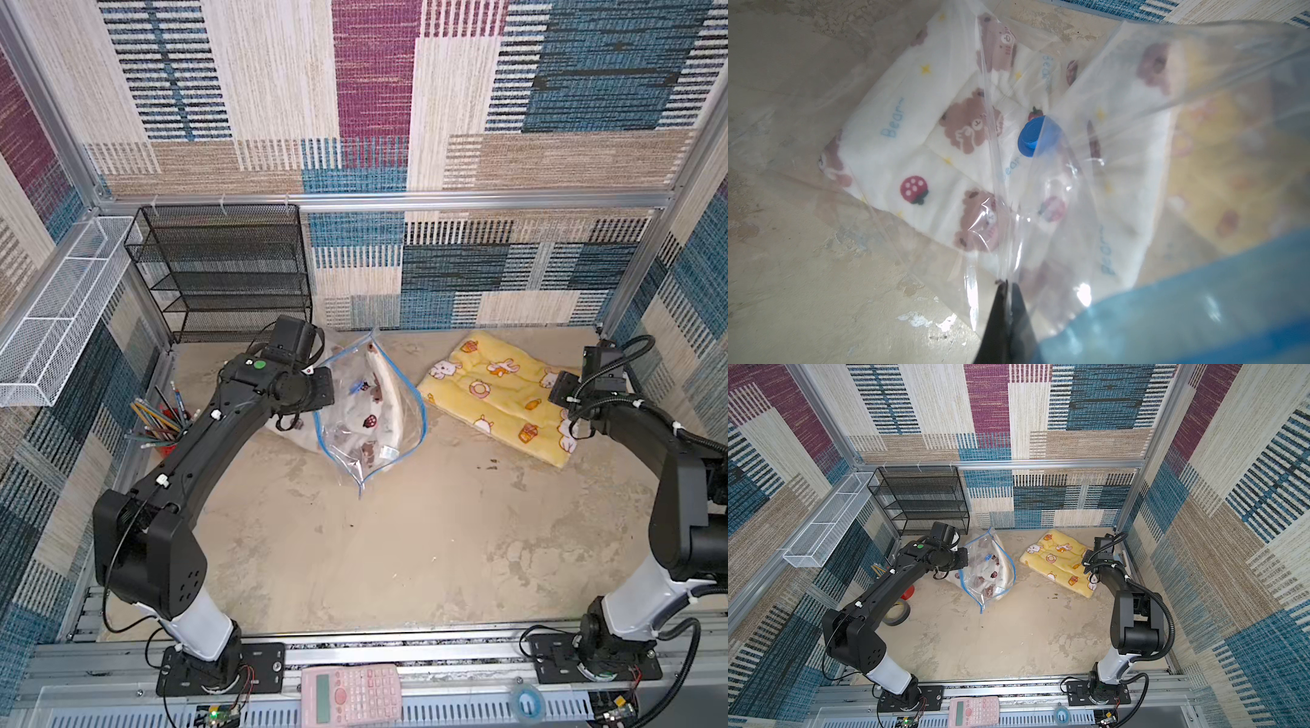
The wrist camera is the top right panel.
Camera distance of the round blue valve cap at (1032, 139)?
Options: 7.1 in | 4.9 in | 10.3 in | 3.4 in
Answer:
10.3 in
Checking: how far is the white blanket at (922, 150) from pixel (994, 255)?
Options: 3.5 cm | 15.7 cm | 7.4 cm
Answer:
15.7 cm
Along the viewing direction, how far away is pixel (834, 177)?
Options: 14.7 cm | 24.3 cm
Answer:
24.3 cm
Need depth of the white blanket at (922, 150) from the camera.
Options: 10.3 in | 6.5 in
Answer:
10.3 in
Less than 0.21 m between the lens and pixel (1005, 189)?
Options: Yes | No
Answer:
No
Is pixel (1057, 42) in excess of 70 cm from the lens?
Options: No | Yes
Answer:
No
